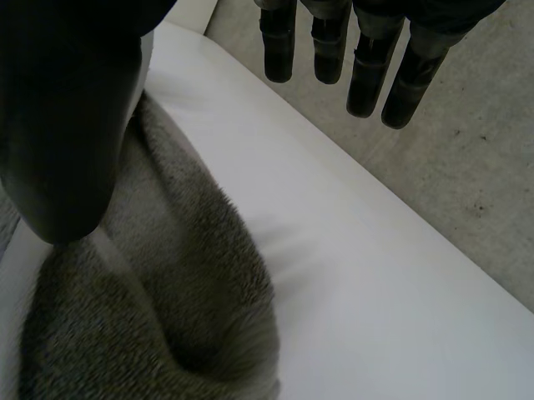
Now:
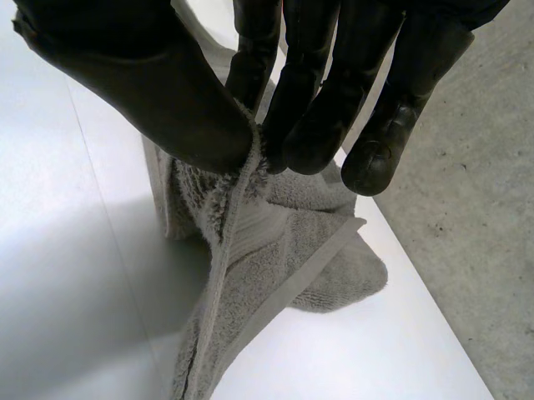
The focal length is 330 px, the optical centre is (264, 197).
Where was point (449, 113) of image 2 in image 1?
[449, 92]
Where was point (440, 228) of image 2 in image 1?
[481, 207]
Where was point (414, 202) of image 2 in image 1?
[443, 188]
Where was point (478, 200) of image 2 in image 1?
[511, 167]
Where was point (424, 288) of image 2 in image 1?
[485, 275]
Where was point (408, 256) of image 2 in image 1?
[455, 246]
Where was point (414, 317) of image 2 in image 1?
[490, 309]
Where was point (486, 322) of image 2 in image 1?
out of view
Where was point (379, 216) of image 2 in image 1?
[411, 213]
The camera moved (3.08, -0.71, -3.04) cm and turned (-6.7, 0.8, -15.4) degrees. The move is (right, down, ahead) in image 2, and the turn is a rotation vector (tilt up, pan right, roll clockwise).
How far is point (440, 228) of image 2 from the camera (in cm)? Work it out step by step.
In image 1: (481, 207)
Lens distortion: small
Corrected for the turn = (481, 207) rotated by (6.7, -0.8, 15.4) degrees = (468, 225)
Disparity in x = 468 − 440 = 28 px
Pixels from centre = 468 − 264 = 204 px
Depth = (focal length × move right − pixels from centre × move ahead) ÷ disparity = (330 × 3.08 − 204 × (-3.04)) ÷ 28 = (1016.4 − (-620.16)) ÷ 28 = 1636.56 ÷ 28 = 58.4 cm
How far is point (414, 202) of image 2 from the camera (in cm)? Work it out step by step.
In image 1: (443, 188)
Lens distortion: small
Corrected for the turn = (443, 188) rotated by (6.7, -0.8, 15.4) degrees = (439, 197)
Disparity in x = 439 − 414 = 25 px
Pixels from centre = 439 − 264 = 175 px
Depth = (focal length × move right − pixels from centre × move ahead) ÷ disparity = (330 × 3.08 − 175 × (-3.04)) ÷ 25 = (1016.4 − (-532)) ÷ 25 = 1548.4 ÷ 25 = 61.9 cm
